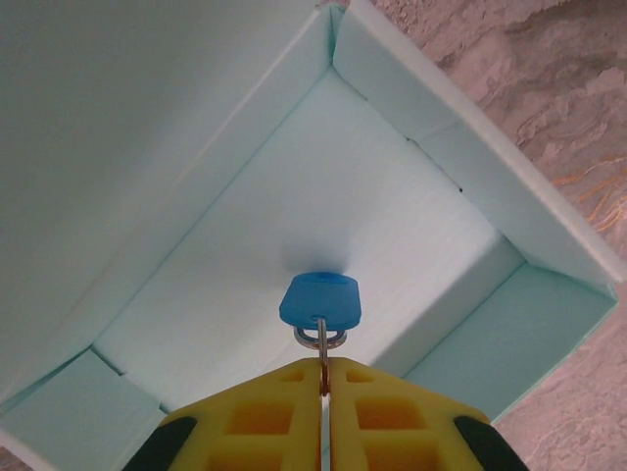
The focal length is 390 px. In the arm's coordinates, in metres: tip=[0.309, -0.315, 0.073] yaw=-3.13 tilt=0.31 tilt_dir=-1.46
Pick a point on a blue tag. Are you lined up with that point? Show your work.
Blue tag: pixel (318, 294)
Spot straight below the gripper: (328, 310)
Gap right in the picture ≈ -0.002 m
Gap up in the picture ≈ 0.014 m
Picture right, in the arm's axes = (cos(yaw), sin(yaw)) = (cos(-3.13), sin(-3.13)) = (-1.000, -0.012)
Picture up, in the arm's axes = (-sin(yaw), cos(yaw)) = (0.012, -1.000)
Move = gap right * picture right + gap up * picture up = -0.002 * (-1.000, -0.012) + 0.014 * (0.012, -1.000) = (0.002, -0.014) m
New position = tip + move = (0.309, -0.315) + (0.002, -0.014) = (0.311, -0.329) m
Length of the move = sqrt(0.002^2 + (-0.014)^2) = 0.014 m
Lined up (within 0.02 m)? 0.014 < 0.02, so yes
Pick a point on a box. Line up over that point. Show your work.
Box: pixel (208, 152)
Spot straight below the gripper: (328, 310)
Gap right in the picture ≈ -0.030 m
Gap up in the picture ≈ 0.055 m
Picture right, in the arm's axes = (cos(yaw), sin(yaw)) = (cos(-3.13), sin(-3.13)) = (-1.000, -0.012)
Picture up, in the arm's axes = (-sin(yaw), cos(yaw)) = (0.012, -1.000)
Move = gap right * picture right + gap up * picture up = -0.030 * (-1.000, -0.012) + 0.055 * (0.012, -1.000) = (0.031, -0.055) m
New position = tip + move = (0.309, -0.315) + (0.031, -0.055) = (0.340, -0.370) m
Length of the move = sqrt(0.031^2 + (-0.055)^2) = 0.063 m
Lined up to begin with (within 0.02 m)? 0.063 >= 0.02, so no
